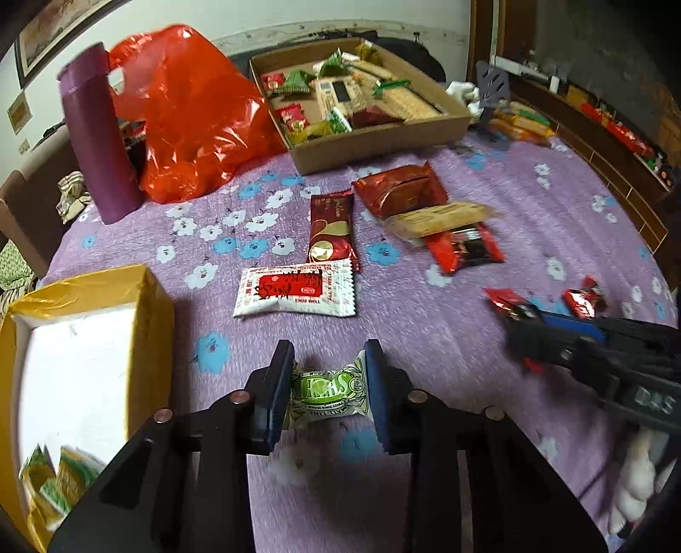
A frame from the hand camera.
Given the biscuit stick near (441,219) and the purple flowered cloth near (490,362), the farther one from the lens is the biscuit stick.
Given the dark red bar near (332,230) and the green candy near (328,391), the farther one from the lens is the dark red bar.
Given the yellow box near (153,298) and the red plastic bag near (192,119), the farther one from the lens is the red plastic bag.
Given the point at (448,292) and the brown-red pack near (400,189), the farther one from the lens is the brown-red pack near (400,189).
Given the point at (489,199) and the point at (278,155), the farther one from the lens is the point at (278,155).
